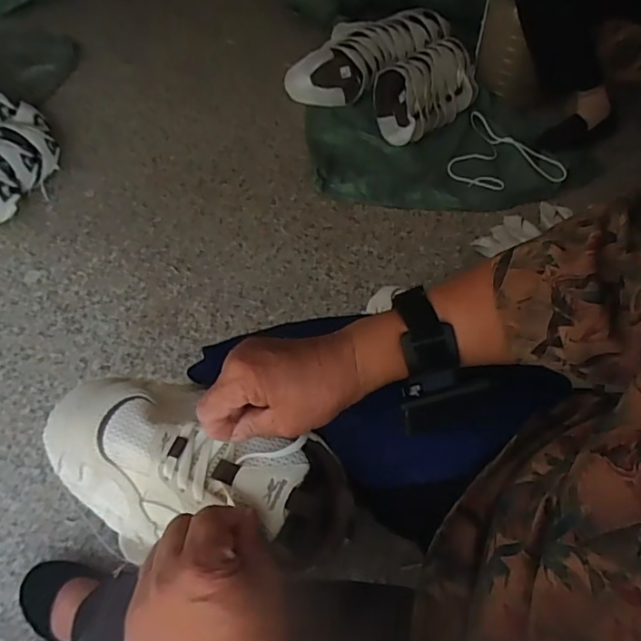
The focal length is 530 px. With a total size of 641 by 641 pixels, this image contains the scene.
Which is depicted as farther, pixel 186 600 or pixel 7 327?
pixel 7 327

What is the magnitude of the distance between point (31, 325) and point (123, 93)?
87.7 centimetres

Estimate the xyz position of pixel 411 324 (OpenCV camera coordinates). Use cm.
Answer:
(6.2, 0.2, 34.8)

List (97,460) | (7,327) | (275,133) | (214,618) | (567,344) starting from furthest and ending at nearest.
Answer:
(275,133), (7,327), (97,460), (567,344), (214,618)

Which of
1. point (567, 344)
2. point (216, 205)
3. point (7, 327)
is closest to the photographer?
point (567, 344)

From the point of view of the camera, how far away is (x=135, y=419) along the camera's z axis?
0.409 meters

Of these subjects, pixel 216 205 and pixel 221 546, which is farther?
pixel 216 205

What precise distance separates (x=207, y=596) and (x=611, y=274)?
29.1 centimetres

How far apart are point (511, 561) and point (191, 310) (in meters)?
0.873

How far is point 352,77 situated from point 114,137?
0.662 meters

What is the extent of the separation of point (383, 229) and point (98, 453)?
891 millimetres

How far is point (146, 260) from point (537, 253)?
99.0 cm

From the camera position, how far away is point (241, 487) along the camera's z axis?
15.33 inches

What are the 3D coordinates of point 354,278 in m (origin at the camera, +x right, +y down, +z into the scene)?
(0.076, -0.091, 1.116)

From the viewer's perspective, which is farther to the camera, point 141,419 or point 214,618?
point 141,419

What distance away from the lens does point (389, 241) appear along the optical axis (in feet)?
3.809

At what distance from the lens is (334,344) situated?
358 mm

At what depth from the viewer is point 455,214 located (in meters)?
1.176

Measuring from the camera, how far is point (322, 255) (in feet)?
3.761

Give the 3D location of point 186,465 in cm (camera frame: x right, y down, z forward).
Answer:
(-9.6, 10.5, 40.1)

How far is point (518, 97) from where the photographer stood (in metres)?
1.328

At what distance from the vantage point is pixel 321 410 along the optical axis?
1.140 ft

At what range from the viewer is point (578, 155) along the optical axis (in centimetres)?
132.5
